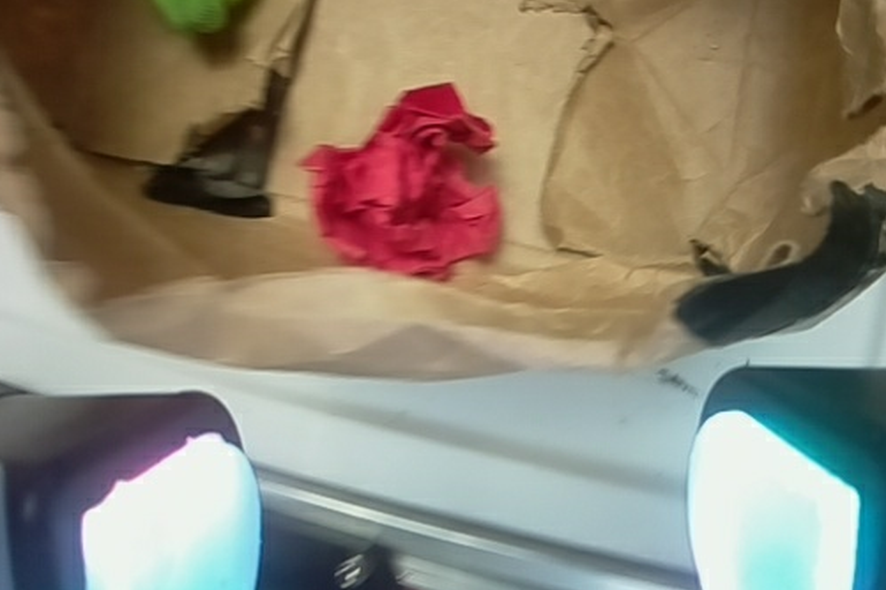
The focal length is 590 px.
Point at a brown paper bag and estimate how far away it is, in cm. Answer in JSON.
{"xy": [699, 82], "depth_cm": 19.4}
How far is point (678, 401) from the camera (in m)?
0.194
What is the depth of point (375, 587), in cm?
18.9
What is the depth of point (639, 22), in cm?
19.7
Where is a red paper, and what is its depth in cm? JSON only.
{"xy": [400, 207], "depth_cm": 16.5}
